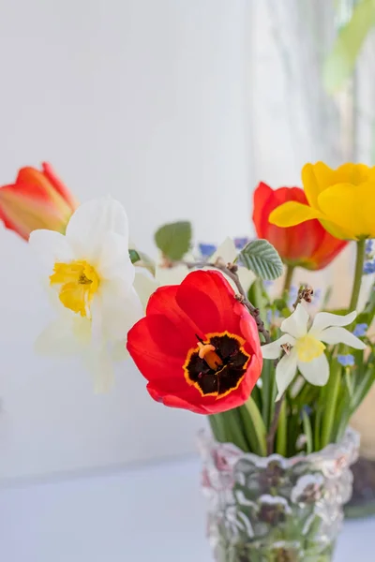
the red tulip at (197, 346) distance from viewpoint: 44.2 centimeters
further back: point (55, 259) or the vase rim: The vase rim
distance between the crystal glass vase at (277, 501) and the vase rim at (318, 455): 3.7 centimeters
